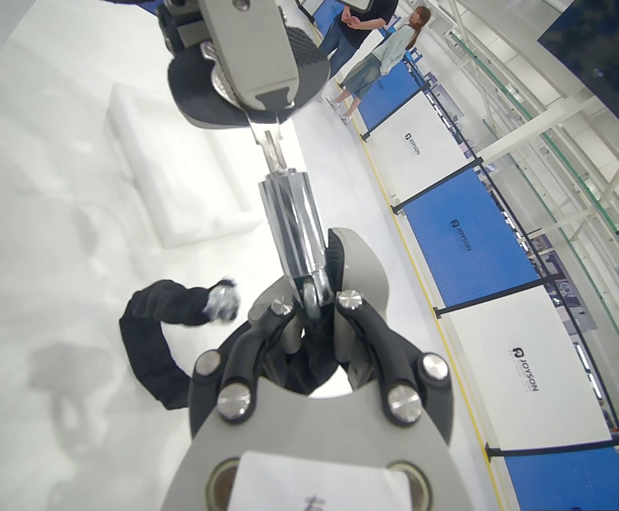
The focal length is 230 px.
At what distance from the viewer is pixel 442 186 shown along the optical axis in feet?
9.478

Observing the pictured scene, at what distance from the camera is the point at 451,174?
2.839 meters

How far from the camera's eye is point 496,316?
231.5 cm

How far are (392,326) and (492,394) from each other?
4.724 ft

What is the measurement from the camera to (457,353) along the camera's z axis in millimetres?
2501

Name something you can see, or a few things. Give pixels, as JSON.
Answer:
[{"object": "lock", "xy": [290, 228]}, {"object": "key", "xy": [270, 145]}, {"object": "black cable", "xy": [150, 335]}]

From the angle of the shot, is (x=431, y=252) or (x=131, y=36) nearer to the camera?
(x=131, y=36)

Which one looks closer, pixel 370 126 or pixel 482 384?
pixel 482 384

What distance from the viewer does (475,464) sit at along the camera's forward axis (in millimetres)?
1867

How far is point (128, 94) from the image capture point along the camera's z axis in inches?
13.16

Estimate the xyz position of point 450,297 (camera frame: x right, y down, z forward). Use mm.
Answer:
(1540, 669, 2635)

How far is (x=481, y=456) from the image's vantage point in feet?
6.598

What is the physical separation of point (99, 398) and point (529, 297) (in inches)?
118.93

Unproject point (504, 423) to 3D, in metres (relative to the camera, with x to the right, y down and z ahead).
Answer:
(1.841, 1.821, 2.093)

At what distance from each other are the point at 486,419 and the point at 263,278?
3.114 m

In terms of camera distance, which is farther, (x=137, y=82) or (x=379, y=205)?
(x=379, y=205)

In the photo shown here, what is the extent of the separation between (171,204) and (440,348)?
2.861 m

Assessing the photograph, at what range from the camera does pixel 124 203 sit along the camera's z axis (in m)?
0.293
